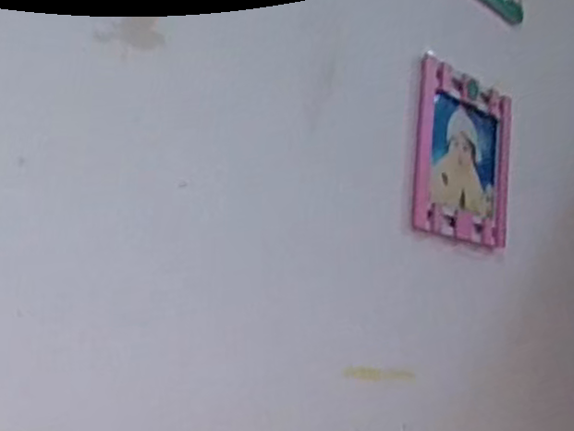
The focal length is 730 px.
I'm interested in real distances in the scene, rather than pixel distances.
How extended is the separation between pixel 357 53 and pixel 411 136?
207 mm

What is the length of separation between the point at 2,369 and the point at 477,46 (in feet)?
3.79

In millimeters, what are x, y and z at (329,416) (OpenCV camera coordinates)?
(76, 360, 1300)

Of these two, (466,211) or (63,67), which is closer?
(63,67)

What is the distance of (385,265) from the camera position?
1.46 meters

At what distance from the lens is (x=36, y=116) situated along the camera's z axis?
2.998 feet

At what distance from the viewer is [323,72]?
1.29m

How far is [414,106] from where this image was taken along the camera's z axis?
1414 mm

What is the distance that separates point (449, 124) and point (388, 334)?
1.522 feet

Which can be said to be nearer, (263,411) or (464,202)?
(263,411)

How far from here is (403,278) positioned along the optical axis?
1531 millimetres

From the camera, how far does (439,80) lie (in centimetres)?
148.6

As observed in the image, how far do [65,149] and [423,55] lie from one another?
2.546ft

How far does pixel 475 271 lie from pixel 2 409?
3.628 feet

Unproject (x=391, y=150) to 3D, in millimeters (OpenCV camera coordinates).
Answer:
(198, -124, 1382)

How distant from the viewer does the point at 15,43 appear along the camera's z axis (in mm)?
888

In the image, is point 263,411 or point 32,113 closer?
point 32,113

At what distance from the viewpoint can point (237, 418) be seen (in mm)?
1189

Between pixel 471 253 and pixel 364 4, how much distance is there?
619 mm

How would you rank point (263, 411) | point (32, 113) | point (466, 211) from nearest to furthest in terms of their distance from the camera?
point (32, 113) → point (263, 411) → point (466, 211)

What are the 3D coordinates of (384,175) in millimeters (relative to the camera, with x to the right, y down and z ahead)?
(184, -76, 1381)

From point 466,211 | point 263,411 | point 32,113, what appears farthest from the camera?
point 466,211

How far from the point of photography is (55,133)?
942 mm
